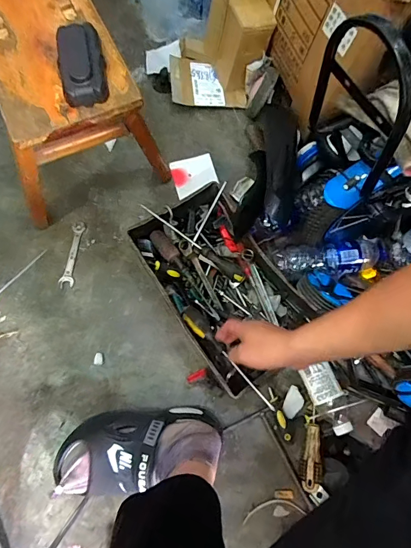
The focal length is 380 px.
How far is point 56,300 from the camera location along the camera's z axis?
763 millimetres

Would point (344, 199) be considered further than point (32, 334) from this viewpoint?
No

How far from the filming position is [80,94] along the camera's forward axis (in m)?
0.426

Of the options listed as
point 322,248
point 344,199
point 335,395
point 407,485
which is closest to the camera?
point 407,485

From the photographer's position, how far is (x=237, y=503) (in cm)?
65.9

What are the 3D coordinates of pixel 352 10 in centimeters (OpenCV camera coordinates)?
(23.5, -42.2, 60.6)

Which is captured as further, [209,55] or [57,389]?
[209,55]

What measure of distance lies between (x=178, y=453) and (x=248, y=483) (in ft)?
0.640

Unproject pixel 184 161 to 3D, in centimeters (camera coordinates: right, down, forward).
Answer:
(-4.9, -25.9, 87.6)

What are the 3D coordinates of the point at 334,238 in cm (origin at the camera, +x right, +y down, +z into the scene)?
(26.0, -7.2, 76.7)

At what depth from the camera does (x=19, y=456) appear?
670 mm

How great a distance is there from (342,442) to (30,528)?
56.2 centimetres

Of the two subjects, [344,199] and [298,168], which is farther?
[298,168]

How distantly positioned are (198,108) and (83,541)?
917mm

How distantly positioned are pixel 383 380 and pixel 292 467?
23.9 cm

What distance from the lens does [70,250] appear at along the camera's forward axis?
79.4cm

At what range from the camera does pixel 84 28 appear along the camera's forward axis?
447mm

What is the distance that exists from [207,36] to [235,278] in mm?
600

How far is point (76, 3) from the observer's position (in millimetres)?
482

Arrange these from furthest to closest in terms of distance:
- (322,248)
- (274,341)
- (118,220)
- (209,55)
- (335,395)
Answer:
1. (209,55)
2. (118,220)
3. (322,248)
4. (335,395)
5. (274,341)

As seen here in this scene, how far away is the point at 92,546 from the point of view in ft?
2.085

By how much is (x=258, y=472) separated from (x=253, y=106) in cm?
75.3

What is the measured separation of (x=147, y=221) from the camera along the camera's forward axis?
2.351ft
